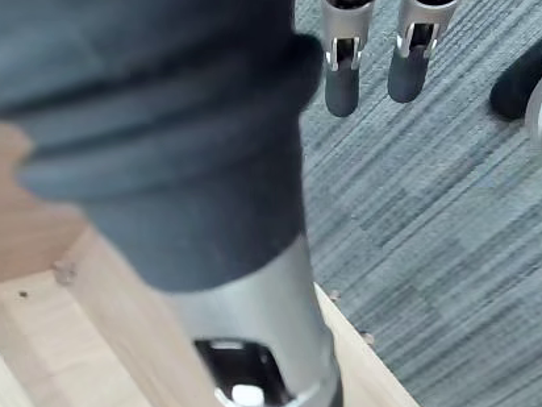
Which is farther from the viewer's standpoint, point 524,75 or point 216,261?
point 524,75

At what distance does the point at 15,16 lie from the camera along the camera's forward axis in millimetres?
39

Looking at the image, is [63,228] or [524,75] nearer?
[524,75]

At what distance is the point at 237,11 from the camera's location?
42mm

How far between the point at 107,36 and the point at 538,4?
61.0cm

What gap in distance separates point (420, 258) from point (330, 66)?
18.50 inches

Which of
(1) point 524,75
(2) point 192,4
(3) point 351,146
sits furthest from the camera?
(3) point 351,146

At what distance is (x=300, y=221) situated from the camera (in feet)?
0.224

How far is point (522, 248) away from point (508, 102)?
195 millimetres

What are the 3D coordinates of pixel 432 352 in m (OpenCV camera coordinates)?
(0.240, 0.222, 0.584)

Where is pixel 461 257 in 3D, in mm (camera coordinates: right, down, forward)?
(270, 77, 555)

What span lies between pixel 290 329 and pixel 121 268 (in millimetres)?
639

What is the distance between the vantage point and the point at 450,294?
0.566 m

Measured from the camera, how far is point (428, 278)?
576mm

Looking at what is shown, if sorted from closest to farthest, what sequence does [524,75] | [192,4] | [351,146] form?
[192,4] → [524,75] → [351,146]

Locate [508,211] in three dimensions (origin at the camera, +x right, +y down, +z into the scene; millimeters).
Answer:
(321, 11, 525)

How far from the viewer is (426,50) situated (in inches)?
6.25

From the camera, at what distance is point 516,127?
20.04 inches

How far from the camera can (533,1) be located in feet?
1.584

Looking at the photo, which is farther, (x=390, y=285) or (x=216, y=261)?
(x=390, y=285)

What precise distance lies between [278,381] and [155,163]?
0.042 m

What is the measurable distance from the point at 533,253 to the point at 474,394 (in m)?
0.223

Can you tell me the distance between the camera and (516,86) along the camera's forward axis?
0.489 meters
